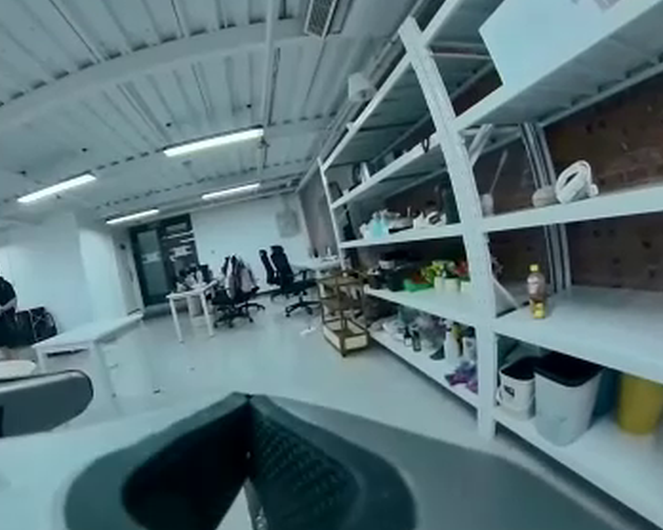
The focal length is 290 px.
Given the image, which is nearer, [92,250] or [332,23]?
[332,23]

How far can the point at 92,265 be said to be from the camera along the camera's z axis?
149.03 inches

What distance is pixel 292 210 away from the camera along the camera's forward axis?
5.185 meters

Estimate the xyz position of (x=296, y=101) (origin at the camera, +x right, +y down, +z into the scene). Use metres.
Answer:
(-0.367, -2.078, 3.354)

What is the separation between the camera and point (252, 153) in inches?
170.83

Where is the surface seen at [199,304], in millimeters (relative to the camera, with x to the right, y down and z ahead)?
(-2366, 738, 4788)

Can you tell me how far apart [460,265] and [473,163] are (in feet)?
2.248

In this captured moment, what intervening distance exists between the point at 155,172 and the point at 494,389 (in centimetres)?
475.7

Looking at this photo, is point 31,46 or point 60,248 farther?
point 60,248

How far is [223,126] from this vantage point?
3342mm

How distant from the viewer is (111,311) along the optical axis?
13.008 feet

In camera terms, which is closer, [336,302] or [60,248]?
[336,302]

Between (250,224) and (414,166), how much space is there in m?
3.701

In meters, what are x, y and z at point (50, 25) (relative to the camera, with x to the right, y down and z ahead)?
(-1.707, -1.615, 0.927)

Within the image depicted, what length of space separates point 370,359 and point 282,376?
765 millimetres

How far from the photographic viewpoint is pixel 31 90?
128.3 cm

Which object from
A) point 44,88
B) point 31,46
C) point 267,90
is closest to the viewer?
point 31,46

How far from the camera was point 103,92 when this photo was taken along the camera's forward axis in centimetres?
180.9

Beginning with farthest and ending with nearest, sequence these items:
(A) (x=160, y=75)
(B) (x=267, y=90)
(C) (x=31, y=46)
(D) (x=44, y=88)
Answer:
(B) (x=267, y=90), (A) (x=160, y=75), (D) (x=44, y=88), (C) (x=31, y=46)

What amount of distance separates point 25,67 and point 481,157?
335.0cm

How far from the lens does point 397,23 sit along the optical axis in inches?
72.02

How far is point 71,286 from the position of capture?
11.656 ft

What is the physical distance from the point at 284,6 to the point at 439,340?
270.5cm
